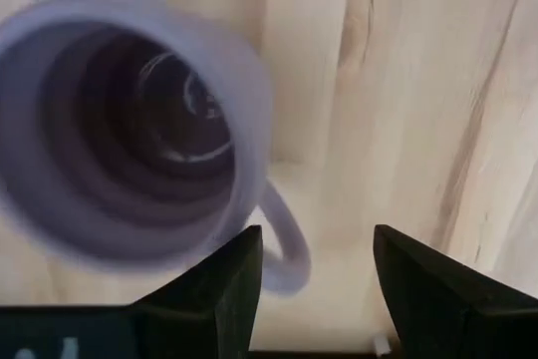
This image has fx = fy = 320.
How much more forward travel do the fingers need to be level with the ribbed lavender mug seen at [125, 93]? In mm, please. 73 mm
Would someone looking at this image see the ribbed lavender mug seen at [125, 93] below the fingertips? no
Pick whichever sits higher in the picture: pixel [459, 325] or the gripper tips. the gripper tips
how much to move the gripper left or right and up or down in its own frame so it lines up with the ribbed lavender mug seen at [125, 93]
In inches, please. left 3.8 in / up 1.6 in
